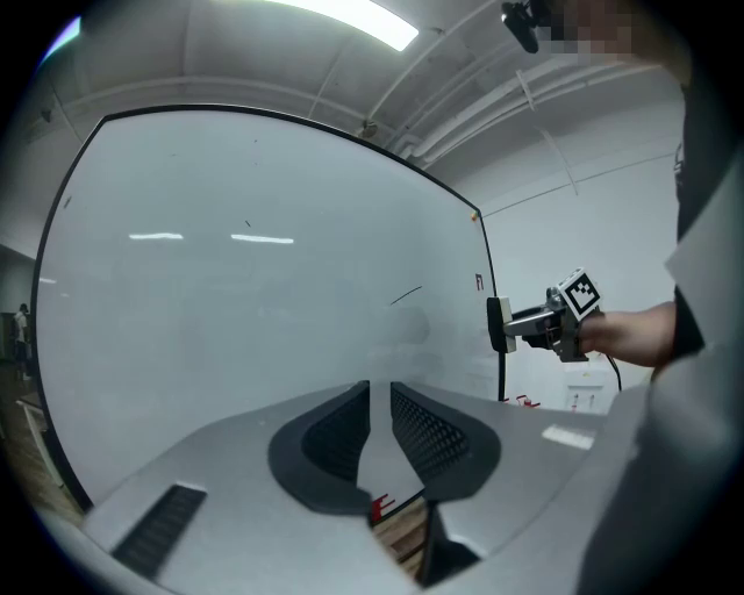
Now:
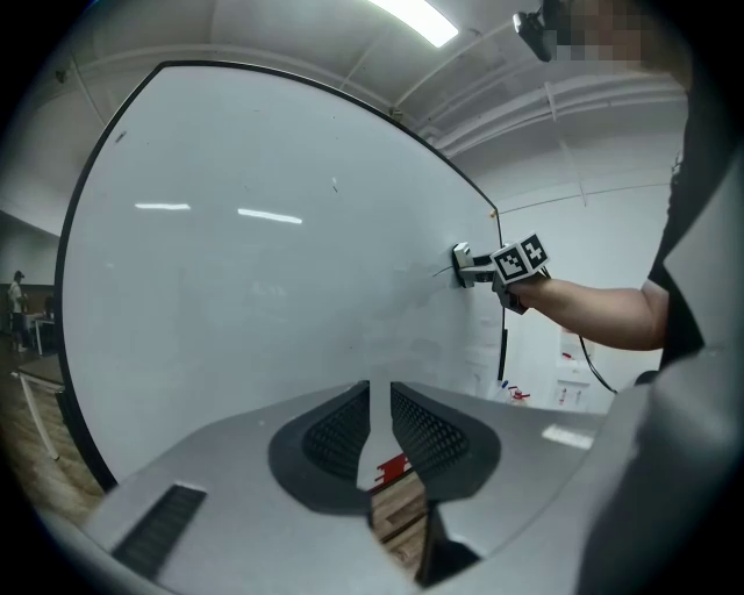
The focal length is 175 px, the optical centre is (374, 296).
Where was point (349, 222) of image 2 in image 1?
[264, 260]
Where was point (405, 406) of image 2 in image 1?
on the gripper
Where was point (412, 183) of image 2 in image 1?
[355, 196]
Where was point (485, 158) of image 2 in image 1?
[466, 160]
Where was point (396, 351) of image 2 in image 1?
hidden
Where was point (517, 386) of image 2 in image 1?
[526, 395]
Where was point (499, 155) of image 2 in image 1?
[480, 155]
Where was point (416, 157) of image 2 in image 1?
[364, 166]
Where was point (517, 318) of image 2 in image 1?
hidden
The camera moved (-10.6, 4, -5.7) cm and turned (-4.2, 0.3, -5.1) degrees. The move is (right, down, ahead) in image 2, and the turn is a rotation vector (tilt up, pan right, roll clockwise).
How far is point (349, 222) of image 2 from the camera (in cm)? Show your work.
In image 1: (264, 260)
Lens distortion: too large to triangulate
Depth ≈ 26.9 cm
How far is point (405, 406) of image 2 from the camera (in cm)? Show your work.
In image 1: it moves with the camera, so can't triangulate
Depth ≈ 8.8 cm
